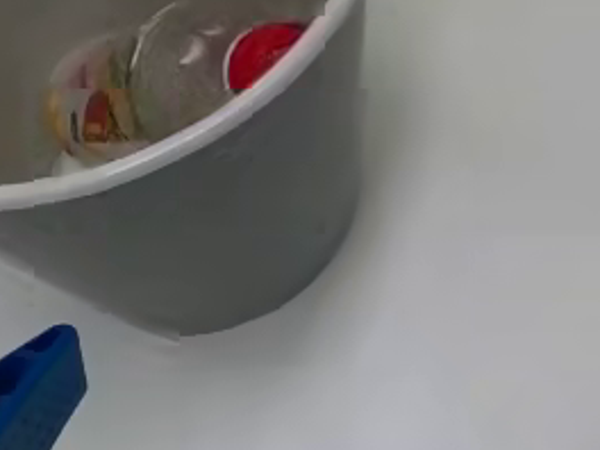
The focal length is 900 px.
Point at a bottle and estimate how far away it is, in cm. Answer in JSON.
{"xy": [114, 96], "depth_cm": 43.1}
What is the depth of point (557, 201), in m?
0.460
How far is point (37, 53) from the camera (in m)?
0.421
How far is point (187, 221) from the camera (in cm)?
26.7
